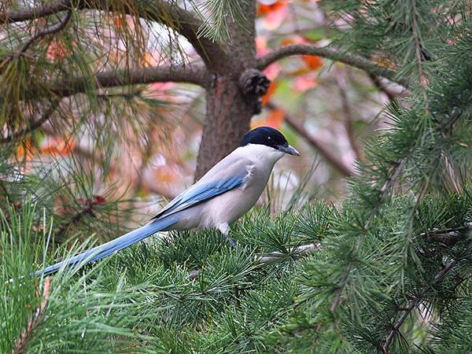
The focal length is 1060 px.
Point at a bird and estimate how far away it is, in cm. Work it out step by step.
Pixel: (205, 197)
Edges: (42, 275), (293, 148)
Span in pixels = sqrt((293 - 42)^2 + (275 - 148)^2) = 281 px
Actual span: about 33.0 cm
Distance from the camera = focal length * actual span / span in pixels = 1060 * 33.0 / 281 = 124.5 cm
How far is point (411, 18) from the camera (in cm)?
86.0
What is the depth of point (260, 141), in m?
1.300
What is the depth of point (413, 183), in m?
0.833
